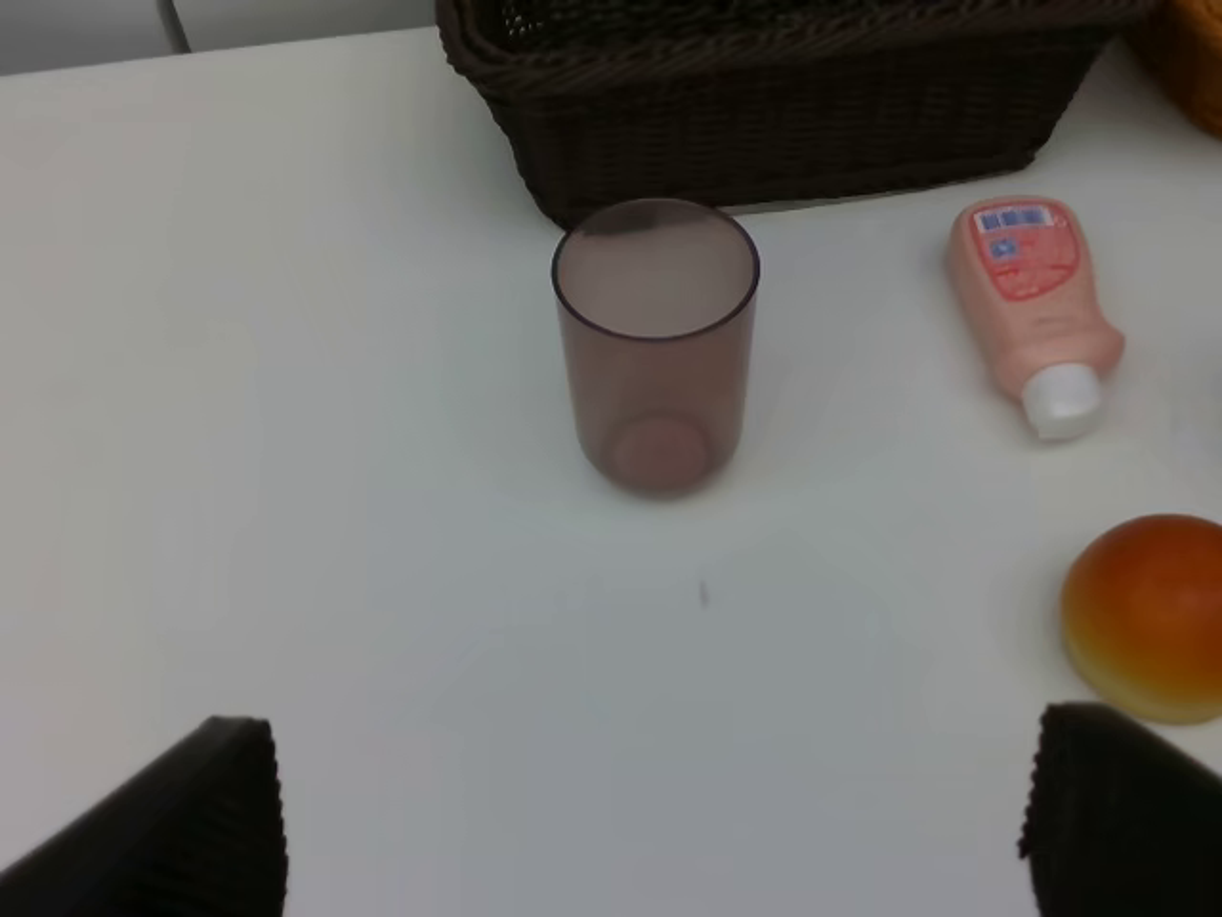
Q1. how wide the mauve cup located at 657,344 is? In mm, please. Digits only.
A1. 62

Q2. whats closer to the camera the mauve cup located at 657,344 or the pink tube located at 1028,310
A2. mauve cup

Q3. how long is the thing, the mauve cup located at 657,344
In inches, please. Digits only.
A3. 4.2

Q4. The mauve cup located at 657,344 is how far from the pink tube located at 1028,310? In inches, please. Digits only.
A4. 6.6

